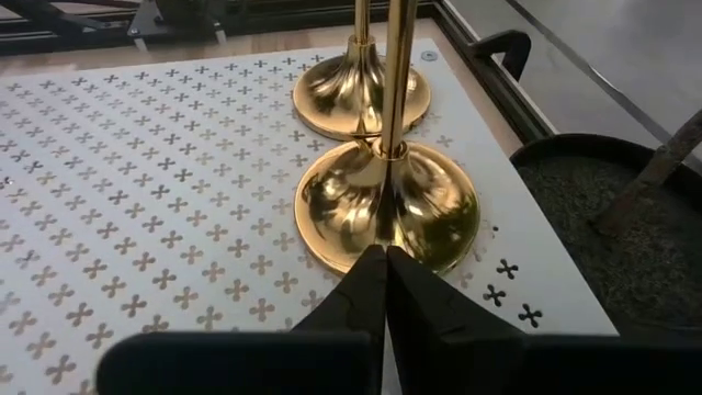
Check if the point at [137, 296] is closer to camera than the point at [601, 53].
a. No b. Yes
b
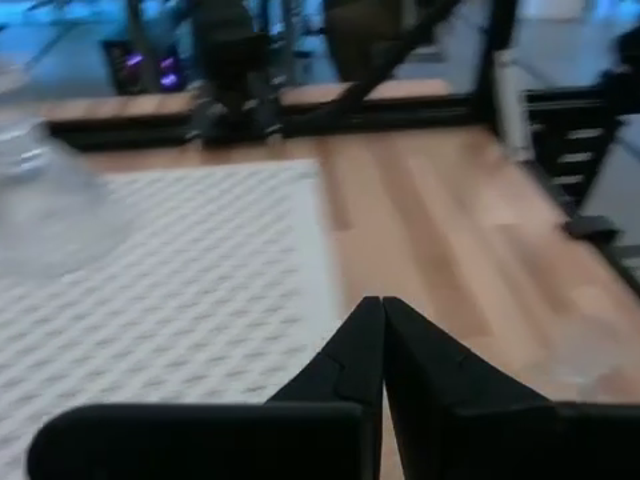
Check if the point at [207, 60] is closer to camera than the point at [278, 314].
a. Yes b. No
b
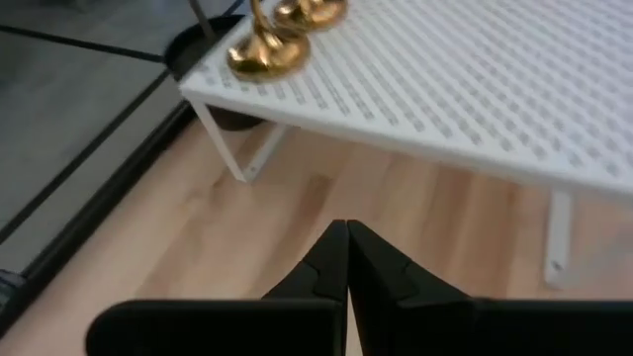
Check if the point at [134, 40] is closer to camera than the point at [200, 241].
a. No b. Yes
a
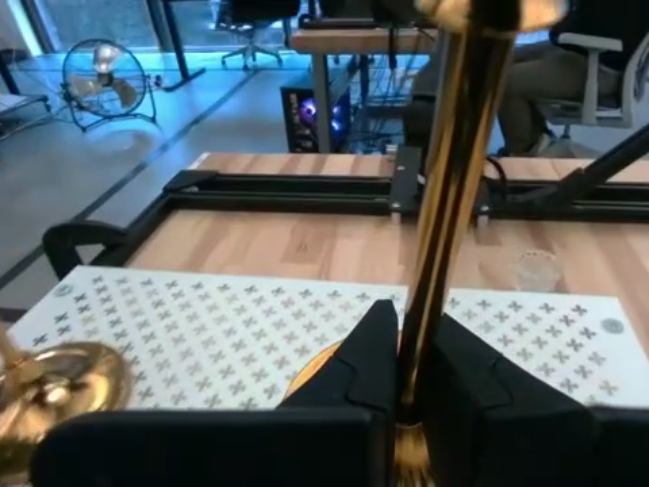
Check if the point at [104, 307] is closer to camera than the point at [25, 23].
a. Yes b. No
a
